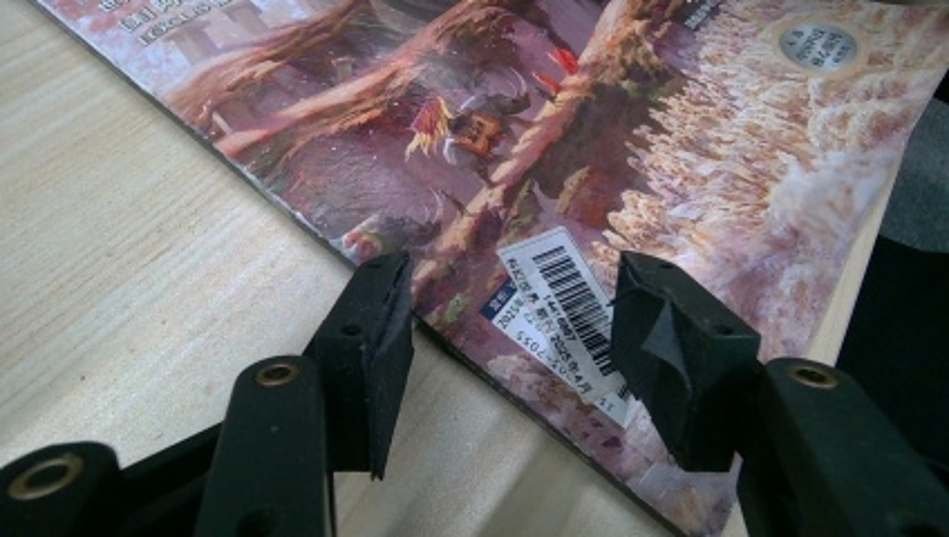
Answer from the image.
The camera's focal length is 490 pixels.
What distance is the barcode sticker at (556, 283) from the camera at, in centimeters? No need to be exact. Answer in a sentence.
The barcode sticker at (556, 283) appears at a camera distance of 12 cm.

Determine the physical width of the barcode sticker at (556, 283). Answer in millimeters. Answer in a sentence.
The span of the barcode sticker at (556, 283) from edge to edge is 19 mm.

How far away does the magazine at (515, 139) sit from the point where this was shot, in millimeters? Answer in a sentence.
From where the picture was taken, the magazine at (515, 139) is about 133 mm away.

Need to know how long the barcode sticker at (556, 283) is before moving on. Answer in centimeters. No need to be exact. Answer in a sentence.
Physically, the barcode sticker at (556, 283) is about 4 cm in length.

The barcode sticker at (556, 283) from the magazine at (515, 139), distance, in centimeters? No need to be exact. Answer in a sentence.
The 3D distance between the barcode sticker at (556, 283) and the magazine at (515, 139) comes to 4 cm.

